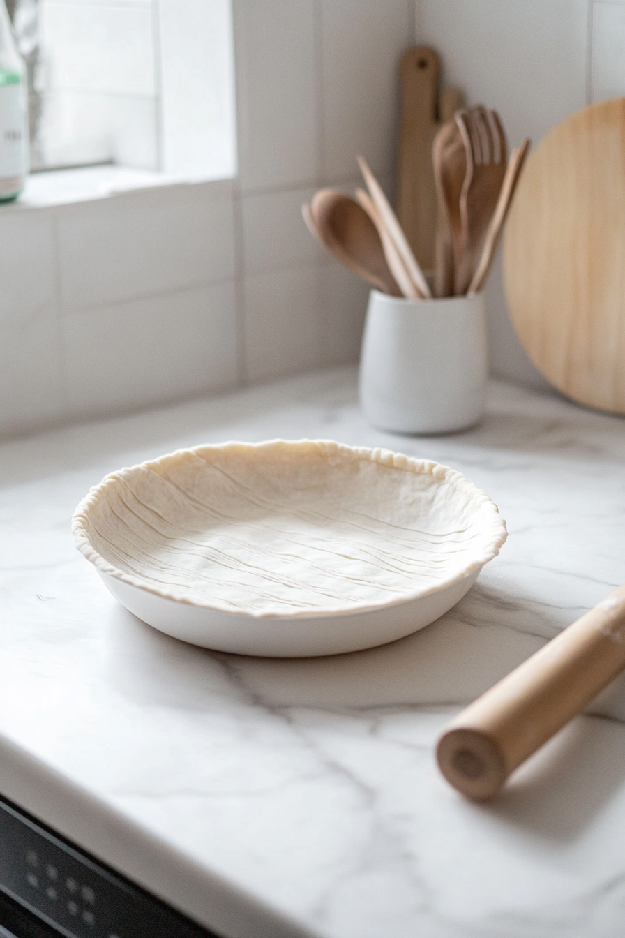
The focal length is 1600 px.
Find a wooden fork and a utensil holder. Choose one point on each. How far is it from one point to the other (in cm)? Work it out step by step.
Wooden fork: pixel (478, 187), depth ≈ 136.5 cm
Utensil holder: pixel (423, 363), depth ≈ 139.2 cm
Offset in the image plane ≈ 15.6 cm
Depth offset = 139.2 − 136.5 = 2.7 cm
Total distance = √(offset in the image plane² + depth offset²) = √(15.6² + 2.7²) = 15.8 cm
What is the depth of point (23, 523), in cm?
123.6
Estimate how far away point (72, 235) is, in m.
1.409
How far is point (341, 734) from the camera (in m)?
0.984
